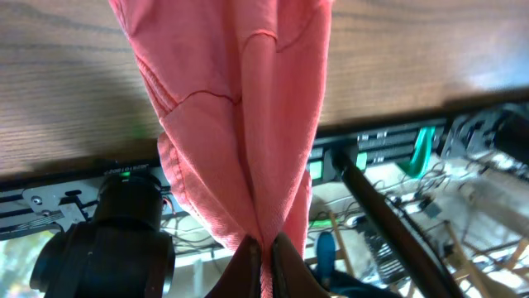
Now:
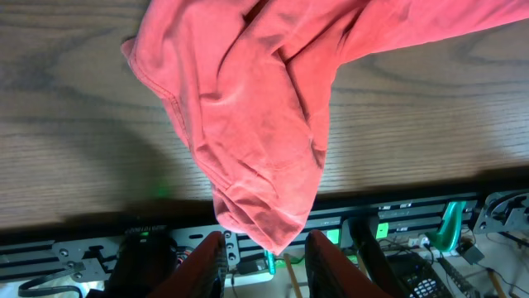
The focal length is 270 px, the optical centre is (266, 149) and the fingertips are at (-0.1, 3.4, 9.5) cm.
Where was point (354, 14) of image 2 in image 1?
out of view
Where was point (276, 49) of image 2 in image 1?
out of view
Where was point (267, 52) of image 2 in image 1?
out of view
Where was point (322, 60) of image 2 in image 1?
out of view
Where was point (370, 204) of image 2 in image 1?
[350, 133]
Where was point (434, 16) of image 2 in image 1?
out of view
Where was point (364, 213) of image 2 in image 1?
[345, 143]
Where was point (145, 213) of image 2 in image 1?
[123, 155]
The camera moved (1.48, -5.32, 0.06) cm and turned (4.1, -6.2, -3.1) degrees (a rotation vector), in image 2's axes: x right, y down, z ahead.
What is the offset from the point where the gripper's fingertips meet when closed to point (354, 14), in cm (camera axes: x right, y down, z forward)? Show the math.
In image 1: out of view, so can't triangulate
Depth ≈ 22.5 cm
Right of the camera ≈ 7.4 cm
Down from the camera ≈ -11.4 cm
From the fingertips = (right, down, depth) - fingertips = (7.4, -11.4, 22.5) - (-0.1, 3.4, 9.5) = (7.5, -14.8, 13.0) cm
Between the fingers? no
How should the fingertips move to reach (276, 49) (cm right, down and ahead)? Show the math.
In image 1: out of view, so can't triangulate
Depth ≈ 22.9 cm
Right of the camera = (x - centre x) * depth / focal length = (276 - 266) * 22.9 / 270 = 0.8 cm
Down from the camera = (y - centre y) * depth / focal length = (49 - 149) * 22.9 / 270 = -8.5 cm
From the fingertips = (right, down, depth) - fingertips = (0.8, -8.5, 22.9) - (-0.1, 3.4, 9.5) = (0.9, -11.9, 13.4) cm
Between the fingers? no
